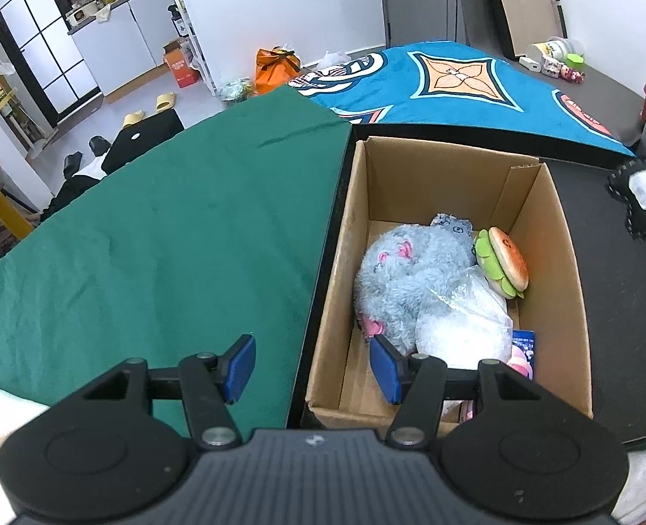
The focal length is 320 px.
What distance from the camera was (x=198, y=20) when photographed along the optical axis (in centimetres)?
106.2

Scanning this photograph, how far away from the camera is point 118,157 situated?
94.4 cm

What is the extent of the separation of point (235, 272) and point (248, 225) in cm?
6.2

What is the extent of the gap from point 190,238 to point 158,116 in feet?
3.278

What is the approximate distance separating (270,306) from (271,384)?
0.246ft

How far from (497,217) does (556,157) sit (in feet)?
0.597

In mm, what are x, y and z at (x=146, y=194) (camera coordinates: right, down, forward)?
(-268, -104, 430)

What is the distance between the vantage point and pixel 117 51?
65.54 inches

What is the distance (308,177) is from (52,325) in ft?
1.362

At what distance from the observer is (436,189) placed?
258mm

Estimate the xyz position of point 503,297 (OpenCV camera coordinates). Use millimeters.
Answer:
(138, 26, 218)

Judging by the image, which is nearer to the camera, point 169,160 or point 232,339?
point 232,339

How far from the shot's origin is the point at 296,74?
1199 mm

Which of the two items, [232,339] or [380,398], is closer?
[380,398]

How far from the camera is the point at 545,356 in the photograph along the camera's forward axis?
0.174 metres

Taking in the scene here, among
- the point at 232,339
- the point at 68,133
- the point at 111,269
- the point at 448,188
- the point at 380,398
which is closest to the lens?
the point at 380,398

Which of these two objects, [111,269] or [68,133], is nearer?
[111,269]

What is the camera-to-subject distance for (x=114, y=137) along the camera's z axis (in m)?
1.572

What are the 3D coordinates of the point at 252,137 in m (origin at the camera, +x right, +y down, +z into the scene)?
(-0.106, -0.188, 0.453)

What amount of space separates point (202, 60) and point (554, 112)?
1.565m

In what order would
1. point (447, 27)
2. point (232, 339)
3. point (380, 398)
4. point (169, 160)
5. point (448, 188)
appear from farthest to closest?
1. point (447, 27)
2. point (169, 160)
3. point (232, 339)
4. point (448, 188)
5. point (380, 398)

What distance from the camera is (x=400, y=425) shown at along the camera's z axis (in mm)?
62

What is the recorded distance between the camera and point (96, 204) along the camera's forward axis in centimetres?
44.5
